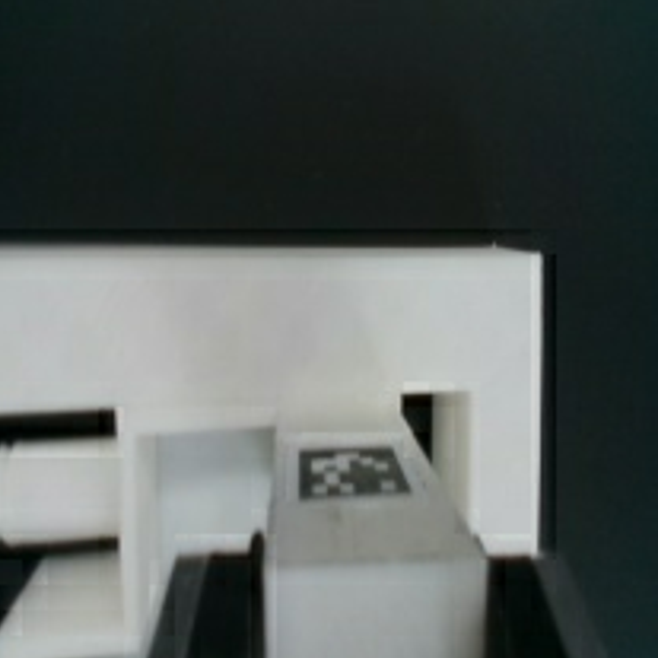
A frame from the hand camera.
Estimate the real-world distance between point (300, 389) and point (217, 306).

23mm

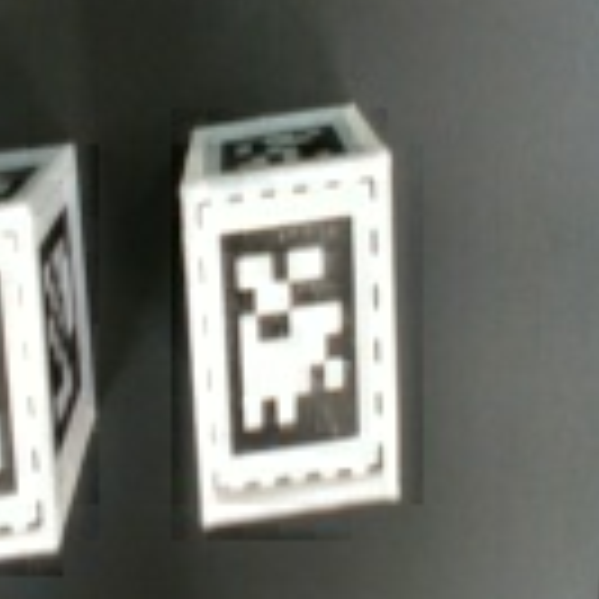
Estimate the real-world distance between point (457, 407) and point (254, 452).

52mm

